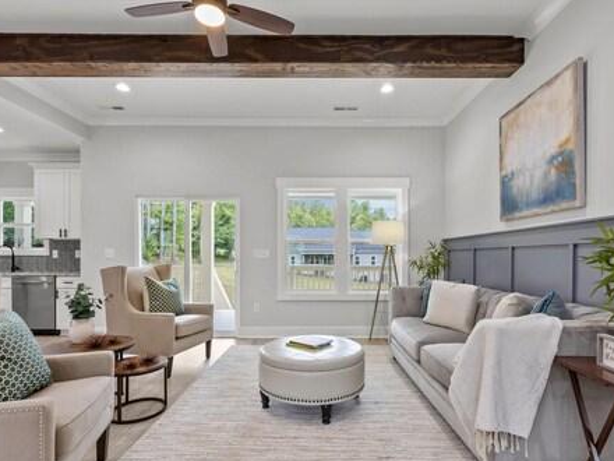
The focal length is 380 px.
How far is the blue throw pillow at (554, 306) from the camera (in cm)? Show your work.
Edge pixels: (532, 308), (572, 316)
Actual size ≈ 24.8 cm
Apparent size = √((572 − 532)² + (316 − 308)²) = 41 px
Depth = focal length × actual size ÷ apparent size = 380 × 24.8 ÷ 41 = 229.9 cm
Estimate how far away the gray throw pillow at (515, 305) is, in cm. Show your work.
Edge pixels: (495, 307), (534, 302)
Actual size ≈ 26.4 cm
Apparent size = √((534 − 495)² + (307 − 302)²) = 39 px
Depth = focal length × actual size ÷ apparent size = 380 × 26.4 ÷ 39 = 257.2 cm
